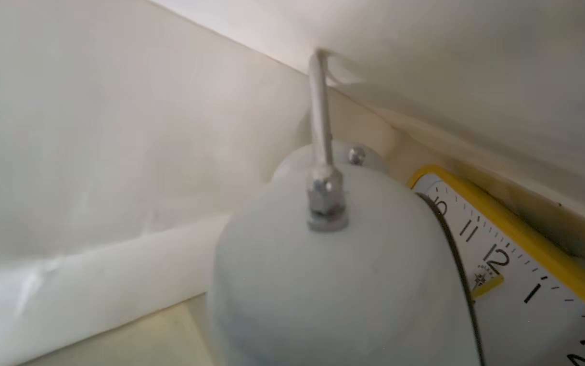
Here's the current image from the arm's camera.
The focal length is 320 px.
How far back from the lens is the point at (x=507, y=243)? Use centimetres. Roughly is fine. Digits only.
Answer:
14
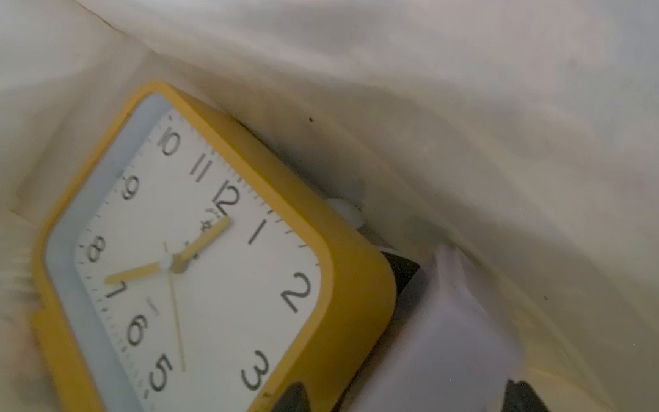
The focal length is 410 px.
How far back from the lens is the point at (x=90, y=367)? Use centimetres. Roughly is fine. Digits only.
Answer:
17
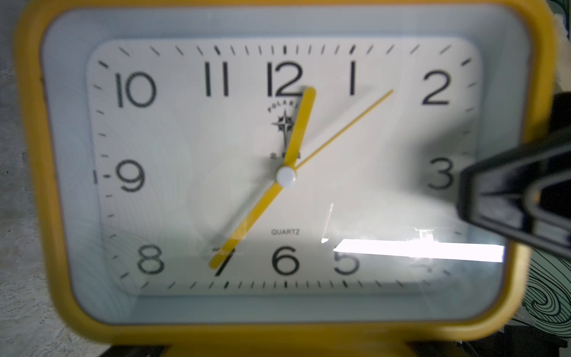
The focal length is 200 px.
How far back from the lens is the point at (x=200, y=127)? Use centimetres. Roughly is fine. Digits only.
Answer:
7
